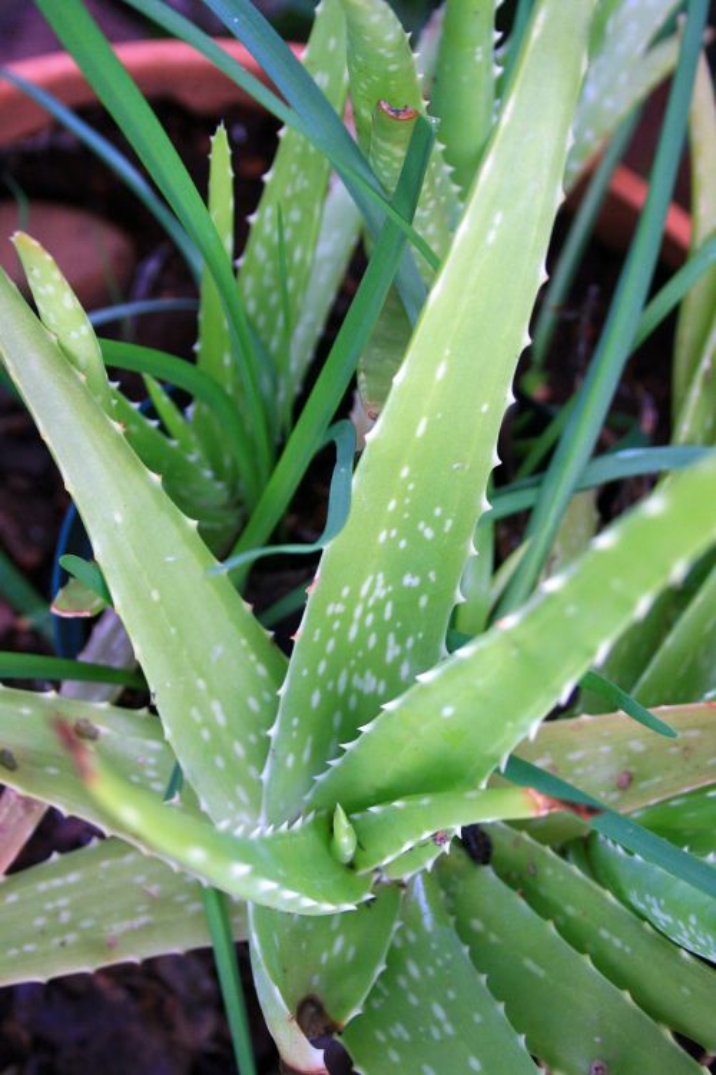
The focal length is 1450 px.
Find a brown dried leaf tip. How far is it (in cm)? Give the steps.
Pixel: (75, 748)
Edge pixels: (56, 717), (92, 777)
Apparent size = √((92 − 56)² + (777 − 717)²) = 70 px
Real size ≈ 1.7 cm
Depth = focal length × real size ÷ apparent size = 1450 × 1.7 ÷ 70 = 35.2 cm
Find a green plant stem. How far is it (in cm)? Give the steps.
Pixel: (338, 357)
Edge pixels: (239, 585), (428, 125)
Apparent size = √((428 − 239)² + (585 − 125)²) = 497 px
Real size ≈ 16.9 cm
Depth = focal length × real size ÷ apparent size = 1450 × 16.9 ÷ 497 = 49.3 cm
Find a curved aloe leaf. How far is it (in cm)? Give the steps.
Pixel: (215, 316)
Edge pixels: (218, 473), (221, 123)
Apparent size = √((221 − 218)² + (473 − 123)²) = 350 px
Real size ≈ 14.3 cm
Depth = focal length × real size ÷ apparent size = 1450 × 14.3 ÷ 350 = 59.2 cm
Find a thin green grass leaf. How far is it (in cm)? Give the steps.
Pixel: (625, 703)
Edge pixels: (583, 675), (675, 737)
Apparent size = √((675 − 583)² + (737 − 675)²) = 111 px
Real size ≈ 3.7 cm
Depth = focal length × real size ÷ apparent size = 1450 × 3.7 ÷ 111 = 48.3 cm
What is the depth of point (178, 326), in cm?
79.7
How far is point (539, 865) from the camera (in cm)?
55.7
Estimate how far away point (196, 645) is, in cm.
49.1
